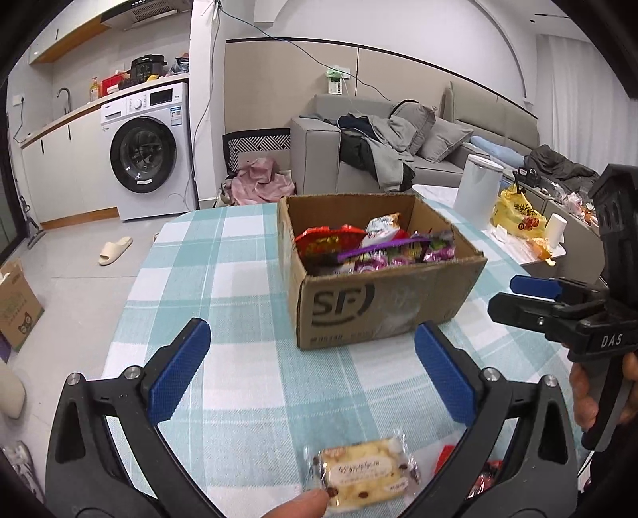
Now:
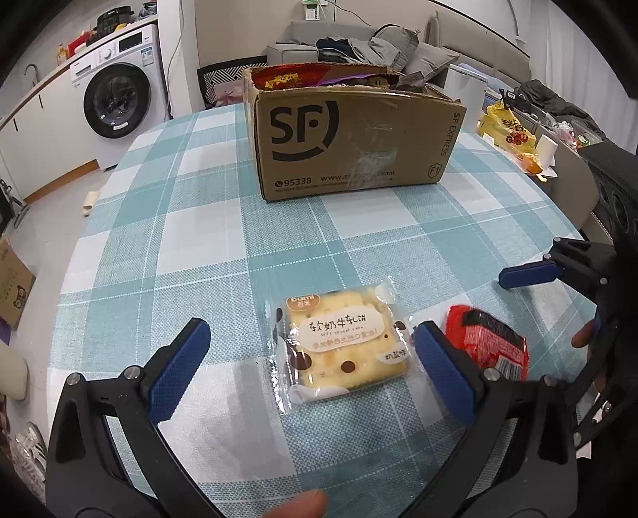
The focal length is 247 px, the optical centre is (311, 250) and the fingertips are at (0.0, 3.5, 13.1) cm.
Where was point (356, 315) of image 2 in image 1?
[372, 461]
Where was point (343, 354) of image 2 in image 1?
[360, 486]
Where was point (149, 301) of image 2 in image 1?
[199, 431]
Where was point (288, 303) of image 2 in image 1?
[323, 455]
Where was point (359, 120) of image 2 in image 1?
[391, 293]
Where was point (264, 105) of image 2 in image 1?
[310, 289]
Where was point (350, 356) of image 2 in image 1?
[365, 487]
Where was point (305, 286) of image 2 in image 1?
[334, 434]
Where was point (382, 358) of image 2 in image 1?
[388, 488]
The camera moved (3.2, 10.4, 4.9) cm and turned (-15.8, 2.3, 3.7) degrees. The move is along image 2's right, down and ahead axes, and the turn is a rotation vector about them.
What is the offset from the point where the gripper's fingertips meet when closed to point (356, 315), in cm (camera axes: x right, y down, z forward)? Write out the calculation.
Same point in image 1: (372, 461)
Lens distortion: too large to triangulate
Estimated depth ≈ 17.4 cm
Right of the camera ≈ 3.3 cm
Down from the camera ≈ 4.7 cm
Offset = (right, down, depth) − fingertips = (3.3, 4.7, 17.4) − (0.0, 3.5, 13.1) = (3.3, 1.2, 4.3) cm
If I closed now, would that point be between the fingertips? no
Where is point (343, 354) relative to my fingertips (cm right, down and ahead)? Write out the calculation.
Same point in image 1: (360, 486)
Lens distortion: too large to triangulate
Estimated depth ≈ 15.8 cm
Right of the camera ≈ 2.2 cm
Down from the camera ≈ 7.2 cm
Offset = (right, down, depth) − fingertips = (2.2, 7.2, 15.8) − (0.0, 3.5, 13.1) = (2.2, 3.7, 2.7) cm
If I closed now, would that point be between the fingertips? no
